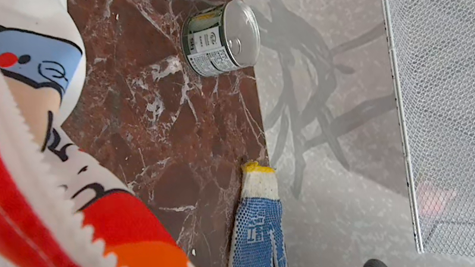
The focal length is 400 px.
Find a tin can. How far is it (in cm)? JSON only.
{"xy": [223, 37], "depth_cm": 43.2}
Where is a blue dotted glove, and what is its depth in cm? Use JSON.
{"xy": [259, 260], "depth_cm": 54.6}
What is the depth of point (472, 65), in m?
0.476
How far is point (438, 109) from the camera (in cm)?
50.3
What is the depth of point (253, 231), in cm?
53.6
